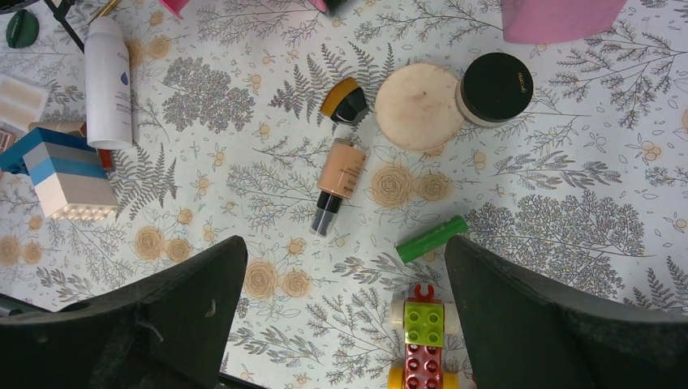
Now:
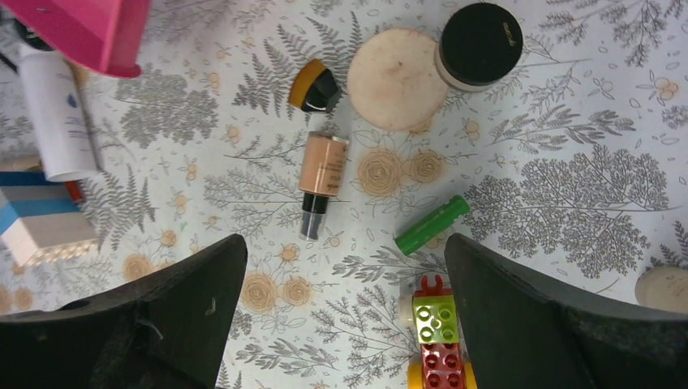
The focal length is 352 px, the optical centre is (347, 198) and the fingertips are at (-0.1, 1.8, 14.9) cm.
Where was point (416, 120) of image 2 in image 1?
[431, 143]
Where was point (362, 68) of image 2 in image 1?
[390, 91]
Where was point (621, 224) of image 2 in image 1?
[601, 264]
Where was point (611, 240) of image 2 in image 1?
[590, 277]
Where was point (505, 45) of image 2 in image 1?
[518, 91]
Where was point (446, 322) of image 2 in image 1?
[433, 325]
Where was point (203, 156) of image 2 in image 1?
[232, 146]
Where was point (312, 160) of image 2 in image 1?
[334, 163]
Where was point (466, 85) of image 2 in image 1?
[479, 120]
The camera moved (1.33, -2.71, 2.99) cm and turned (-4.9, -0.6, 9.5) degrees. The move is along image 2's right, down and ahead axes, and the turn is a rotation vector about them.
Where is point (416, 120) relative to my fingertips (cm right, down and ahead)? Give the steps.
Match in image 1: (431, 143)
Lens distortion: small
Without the rotation = (431, 143) rotated by (4.9, 0.6, -9.5) degrees = (424, 98)
Shift in y = 98 - 120 = -22 px
Pixels from centre = 98 - 198 = -100 px
Depth = (focal length · move down - pixels from centre · move ahead) / shift = (352 · (-2.71) - (-100) · 2.99) / (-22) = (-953.92 - (-299)) / (-22) = -654.92 / (-22) = 29.8 cm
Right of the camera = (x - centre x) · depth / focal length = (416 - 347) · 29.8 / 352 = 5.8 cm
Down from the camera = (y - centre y) · depth / focal length = (120 - 198) · 29.8 / 352 = -6.6 cm
Offset = (right, down, depth) - fingertips = (5.8, -6.6, 29.8) - (-0.1, 1.8, 14.9) = (5.9, -8.4, 14.9) cm
Would the fingertips close on that exact spot? no
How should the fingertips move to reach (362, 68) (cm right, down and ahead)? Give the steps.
Match in image 1: (390, 91)
Lens distortion: small
Without the rotation = (390, 91) rotated by (4.9, 0.6, -9.5) degrees = (374, 51)
Shift in y = 51 - 68 = -17 px
Pixels from centre = 51 - 198 = -147 px
Depth = (focal length · move down - pixels from centre · move ahead) / shift = (352 · (-2.71) - (-147) · 2.99) / (-17) = (-953.92 - (-439.53)) / (-17) = -514.39 / (-17) = 30.3 cm
Right of the camera = (x - centre x) · depth / focal length = (362 - 347) · 30.3 / 352 = 1.3 cm
Down from the camera = (y - centre y) · depth / focal length = (68 - 198) · 30.3 / 352 = -11.2 cm
Offset = (right, down, depth) - fingertips = (1.3, -11.2, 30.3) - (-0.1, 1.8, 14.9) = (1.4, -13.0, 15.4) cm
Would the fingertips close on that exact spot? no
